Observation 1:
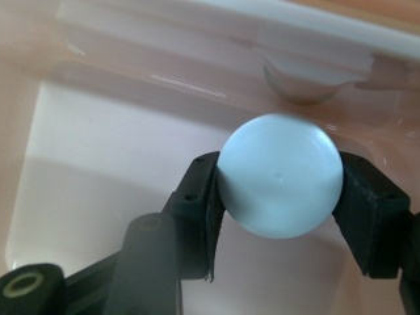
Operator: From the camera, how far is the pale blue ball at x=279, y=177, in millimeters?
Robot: Roughly 89 mm
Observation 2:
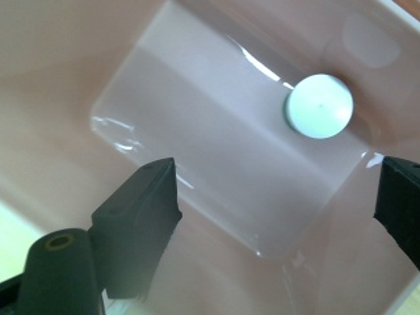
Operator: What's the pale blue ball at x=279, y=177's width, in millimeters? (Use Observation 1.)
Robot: Roughly 40 mm
